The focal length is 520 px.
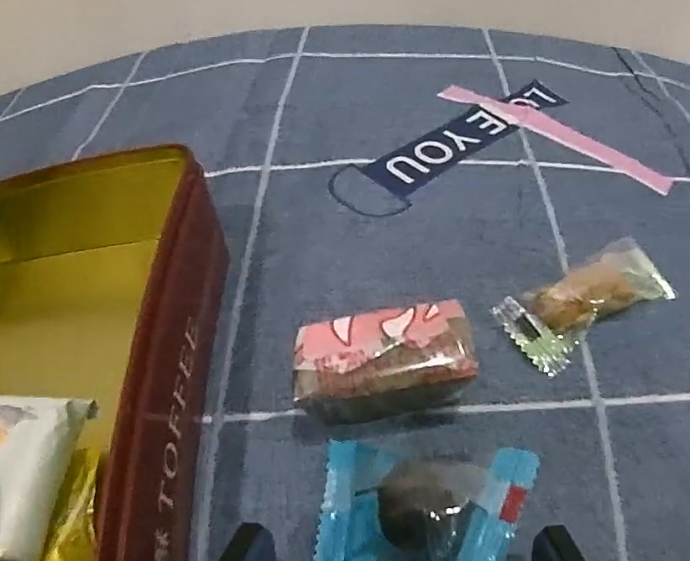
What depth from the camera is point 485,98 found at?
0.273 metres

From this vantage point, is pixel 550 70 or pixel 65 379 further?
pixel 550 70

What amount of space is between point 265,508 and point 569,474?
0.302ft

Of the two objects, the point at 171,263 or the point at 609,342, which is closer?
the point at 171,263

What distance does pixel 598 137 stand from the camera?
248 millimetres

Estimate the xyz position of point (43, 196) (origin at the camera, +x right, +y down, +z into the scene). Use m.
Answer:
(-0.125, -0.041, 0.188)

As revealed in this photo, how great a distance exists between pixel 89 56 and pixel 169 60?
0.089 meters

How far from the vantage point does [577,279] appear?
16.5 cm

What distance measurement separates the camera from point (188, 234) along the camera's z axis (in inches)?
6.19

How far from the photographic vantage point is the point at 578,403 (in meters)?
0.151

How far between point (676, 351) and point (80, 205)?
0.240 meters

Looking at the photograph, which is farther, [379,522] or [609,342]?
[609,342]

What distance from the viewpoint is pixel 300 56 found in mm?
319

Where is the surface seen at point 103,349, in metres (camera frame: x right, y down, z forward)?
(-0.091, 0.022, 0.178)

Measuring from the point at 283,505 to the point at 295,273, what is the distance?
0.088 meters

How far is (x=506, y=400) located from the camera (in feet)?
0.507

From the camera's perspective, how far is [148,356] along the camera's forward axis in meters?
0.123
